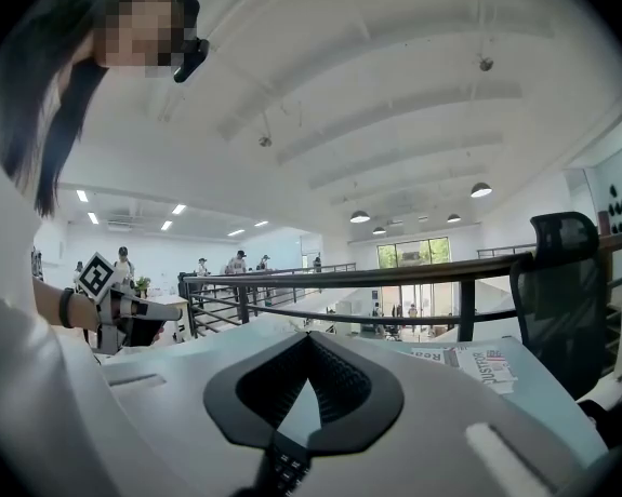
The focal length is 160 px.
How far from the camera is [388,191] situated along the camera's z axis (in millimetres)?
4587

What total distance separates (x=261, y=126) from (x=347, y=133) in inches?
67.11

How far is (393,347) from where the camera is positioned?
0.472m

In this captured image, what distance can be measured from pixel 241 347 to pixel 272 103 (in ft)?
9.958

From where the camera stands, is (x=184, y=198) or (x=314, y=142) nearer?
(x=184, y=198)

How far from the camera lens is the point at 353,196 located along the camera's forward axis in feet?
16.325

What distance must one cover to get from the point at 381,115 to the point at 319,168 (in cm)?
193.1

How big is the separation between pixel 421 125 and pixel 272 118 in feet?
9.740

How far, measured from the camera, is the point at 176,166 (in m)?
2.126

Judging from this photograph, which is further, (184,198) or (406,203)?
(406,203)

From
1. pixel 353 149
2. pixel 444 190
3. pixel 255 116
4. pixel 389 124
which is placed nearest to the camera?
pixel 255 116

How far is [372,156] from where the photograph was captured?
356.6cm

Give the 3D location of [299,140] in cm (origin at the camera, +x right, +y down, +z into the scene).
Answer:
(-24.4, -223.1, 303.9)

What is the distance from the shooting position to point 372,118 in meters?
2.564

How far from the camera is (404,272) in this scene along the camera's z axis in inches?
24.08

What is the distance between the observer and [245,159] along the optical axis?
10.364ft

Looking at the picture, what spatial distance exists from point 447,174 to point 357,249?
384.2 cm

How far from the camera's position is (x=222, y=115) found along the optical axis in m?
2.027

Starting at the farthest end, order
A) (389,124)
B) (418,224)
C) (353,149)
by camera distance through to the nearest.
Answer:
(418,224) → (353,149) → (389,124)

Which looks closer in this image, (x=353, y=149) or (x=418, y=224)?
(x=353, y=149)

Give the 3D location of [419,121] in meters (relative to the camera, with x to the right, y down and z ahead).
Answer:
(2.175, -2.575, 2.453)

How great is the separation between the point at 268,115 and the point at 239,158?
115.6 centimetres

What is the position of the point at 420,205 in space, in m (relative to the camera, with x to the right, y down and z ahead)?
(3.954, -1.565, 5.202)
